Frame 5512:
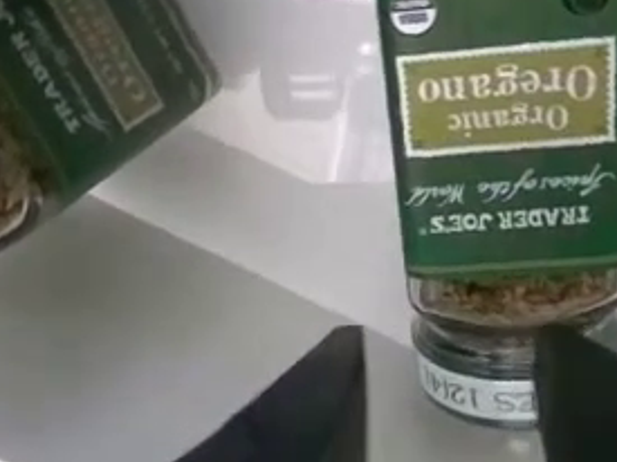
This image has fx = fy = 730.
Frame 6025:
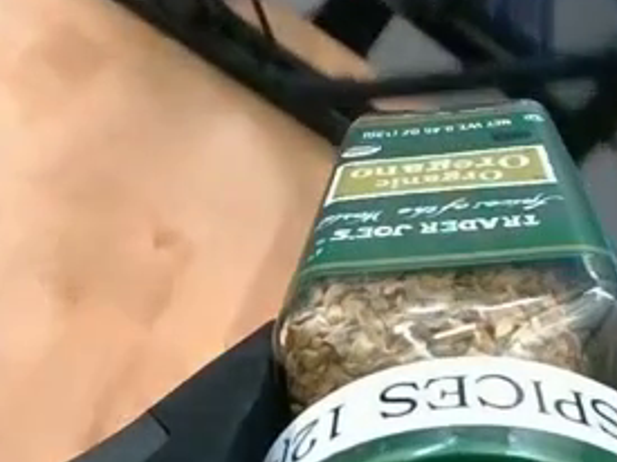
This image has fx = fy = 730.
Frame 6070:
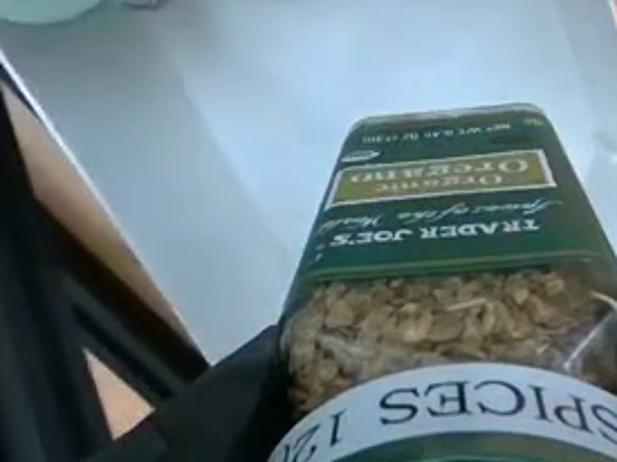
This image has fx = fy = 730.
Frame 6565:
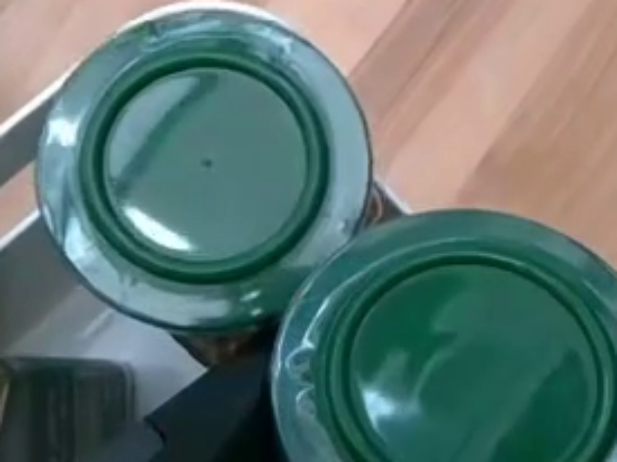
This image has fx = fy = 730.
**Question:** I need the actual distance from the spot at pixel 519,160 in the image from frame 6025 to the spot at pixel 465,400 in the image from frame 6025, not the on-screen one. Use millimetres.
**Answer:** 61 millimetres

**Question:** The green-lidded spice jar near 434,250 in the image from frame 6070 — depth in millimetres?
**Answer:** 91 millimetres

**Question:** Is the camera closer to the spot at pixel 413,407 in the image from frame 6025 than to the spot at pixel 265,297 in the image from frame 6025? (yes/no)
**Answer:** yes

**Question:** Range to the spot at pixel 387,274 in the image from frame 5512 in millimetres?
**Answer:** 189 millimetres

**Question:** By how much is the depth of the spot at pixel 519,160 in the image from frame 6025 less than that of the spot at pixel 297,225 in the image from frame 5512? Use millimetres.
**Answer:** 72 millimetres

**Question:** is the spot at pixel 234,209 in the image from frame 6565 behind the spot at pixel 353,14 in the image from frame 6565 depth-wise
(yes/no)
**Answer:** no

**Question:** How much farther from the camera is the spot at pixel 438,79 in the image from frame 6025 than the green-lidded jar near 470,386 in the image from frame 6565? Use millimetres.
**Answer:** 582 millimetres

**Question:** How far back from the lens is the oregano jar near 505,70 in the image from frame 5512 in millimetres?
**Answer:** 113 millimetres

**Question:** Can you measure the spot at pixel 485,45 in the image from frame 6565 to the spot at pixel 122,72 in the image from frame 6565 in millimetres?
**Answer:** 148 millimetres

